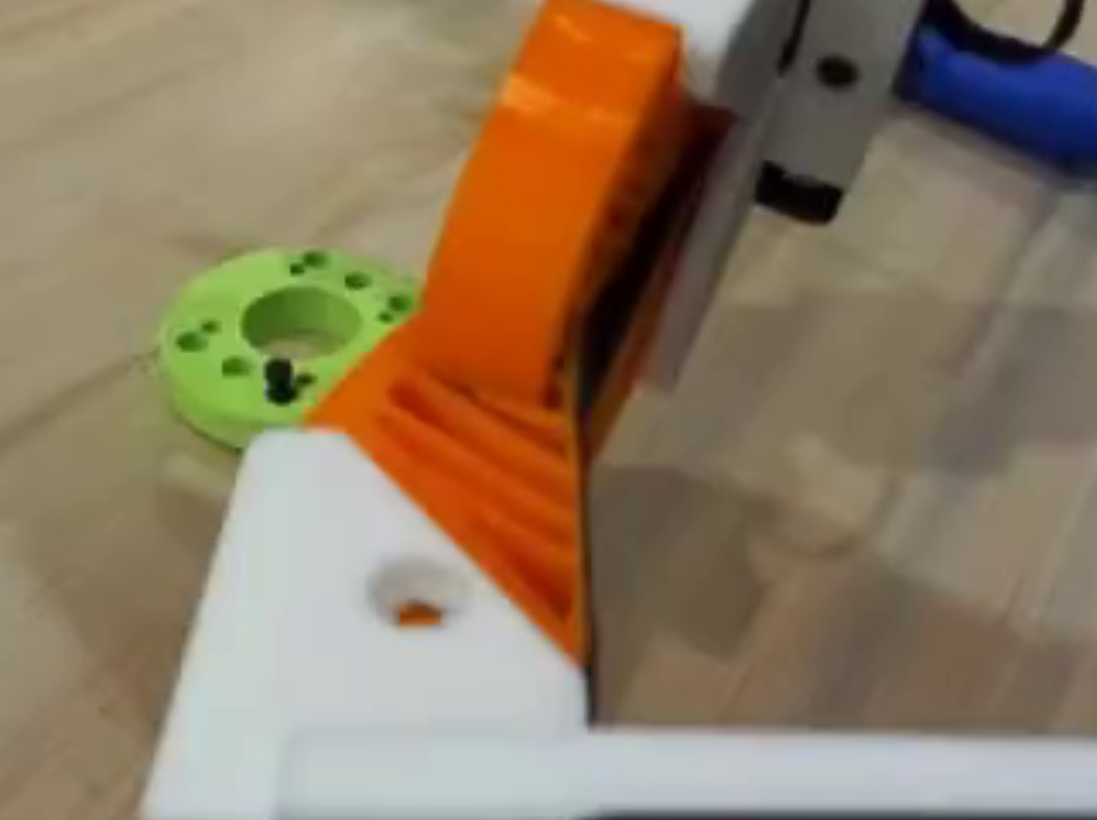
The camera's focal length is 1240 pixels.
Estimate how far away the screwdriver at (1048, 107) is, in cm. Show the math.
Actual size ≈ 4.7 cm
Edge pixels: (1032, 151), (1068, 55)
Apparent size = √((1068 − 1032)² + (151 − 55)²) = 103 px
Distance = focal length × actual size ÷ apparent size = 1240 × 4.7 ÷ 103 = 56.6 cm
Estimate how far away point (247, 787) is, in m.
0.095
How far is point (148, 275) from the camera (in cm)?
45.1
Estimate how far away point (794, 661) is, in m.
0.347
